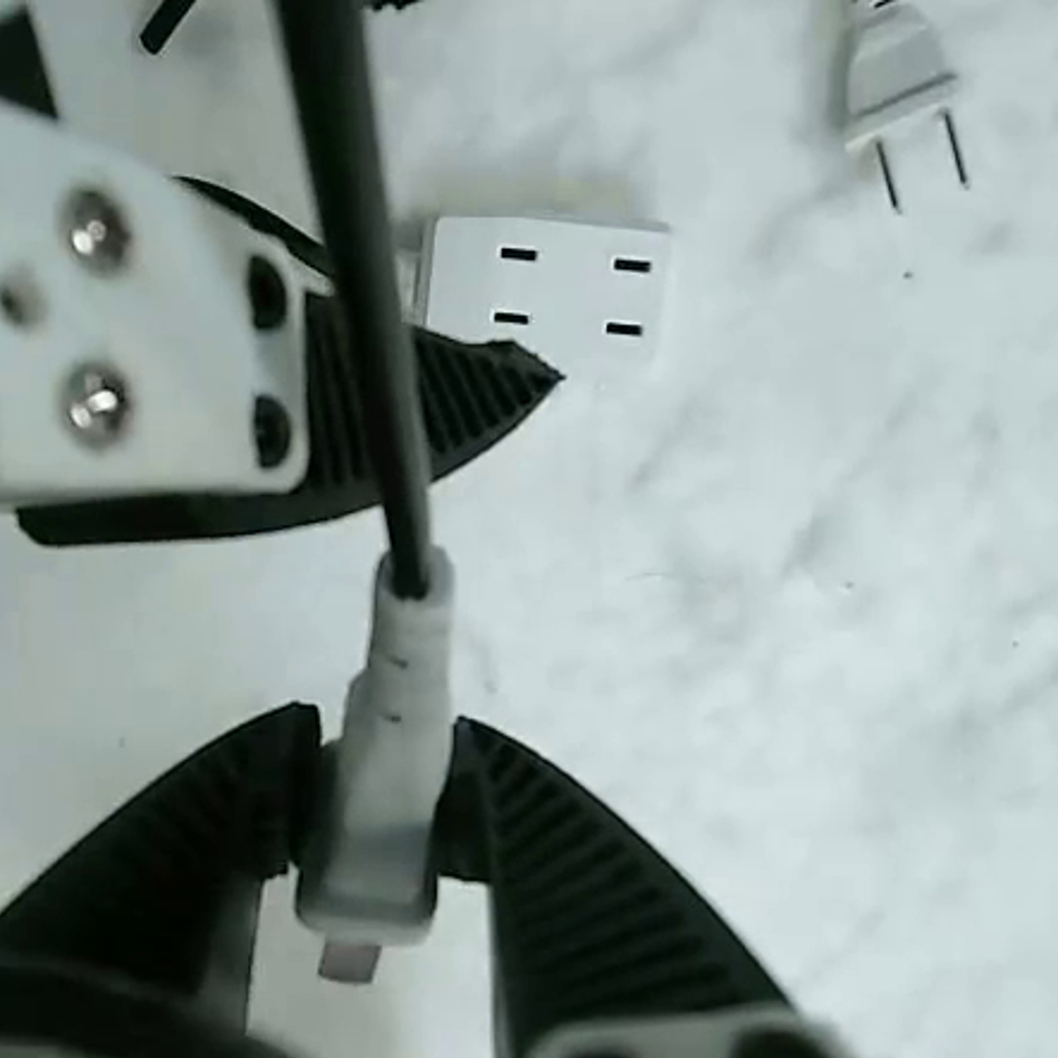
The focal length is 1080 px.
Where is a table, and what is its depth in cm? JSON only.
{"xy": [975, 600], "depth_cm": 23.1}
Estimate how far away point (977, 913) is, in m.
0.247
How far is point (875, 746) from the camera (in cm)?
23.8
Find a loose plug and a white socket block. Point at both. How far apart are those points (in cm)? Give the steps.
Loose plug: at (892, 72), depth: about 20.2 cm
White socket block: at (545, 285), depth: about 21.4 cm
Difference in the image plane: about 7.2 cm
Depth difference = 21.4 - 20.2 = 1.2 cm
Straight-line distance = sqrt(difference in the image plane^2 + depth difference^2) = sqrt(7.2^2 + 1.2^2) = 7.3 cm
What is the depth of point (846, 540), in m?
0.228
